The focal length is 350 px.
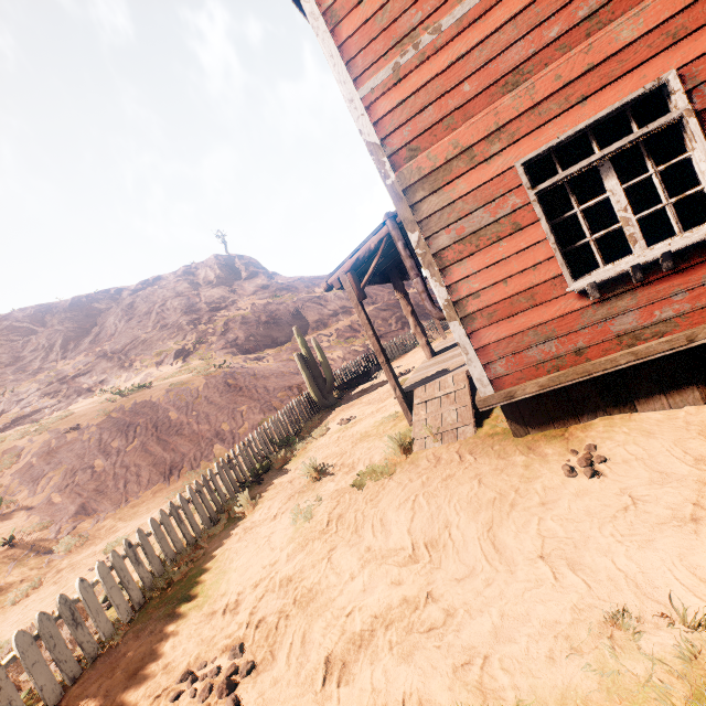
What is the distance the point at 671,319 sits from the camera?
3.61 meters

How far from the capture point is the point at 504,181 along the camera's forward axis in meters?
3.89

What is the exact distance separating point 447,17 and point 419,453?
5.42 meters

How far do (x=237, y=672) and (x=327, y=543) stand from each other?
146 cm

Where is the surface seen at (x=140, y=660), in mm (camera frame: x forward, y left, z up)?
(3861, 2323, -3361)

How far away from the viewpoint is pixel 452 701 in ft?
7.32

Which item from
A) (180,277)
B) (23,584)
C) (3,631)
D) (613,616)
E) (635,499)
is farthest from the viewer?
(180,277)

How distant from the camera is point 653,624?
2.14 m

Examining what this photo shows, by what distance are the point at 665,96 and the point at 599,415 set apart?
3.23 metres

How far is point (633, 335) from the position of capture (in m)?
3.75

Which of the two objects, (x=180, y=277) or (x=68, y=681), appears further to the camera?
(x=180, y=277)

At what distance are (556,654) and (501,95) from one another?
488 centimetres

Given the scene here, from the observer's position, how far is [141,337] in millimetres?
31734

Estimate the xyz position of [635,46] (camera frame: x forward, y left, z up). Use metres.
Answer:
(3.27, -2.62, 2.84)

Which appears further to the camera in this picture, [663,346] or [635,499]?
[663,346]

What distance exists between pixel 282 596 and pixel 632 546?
3446 millimetres

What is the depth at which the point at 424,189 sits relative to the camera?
4.21 meters

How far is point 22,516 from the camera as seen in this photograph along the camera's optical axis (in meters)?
10.9

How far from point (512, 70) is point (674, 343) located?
3.25 meters

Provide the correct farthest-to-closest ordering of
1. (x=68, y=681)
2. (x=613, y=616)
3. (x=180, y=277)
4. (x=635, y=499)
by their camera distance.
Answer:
(x=180, y=277)
(x=68, y=681)
(x=635, y=499)
(x=613, y=616)

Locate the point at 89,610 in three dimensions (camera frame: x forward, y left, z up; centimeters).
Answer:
(423, 315, -309)

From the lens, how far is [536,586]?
8.99 feet

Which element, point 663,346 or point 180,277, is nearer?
point 663,346
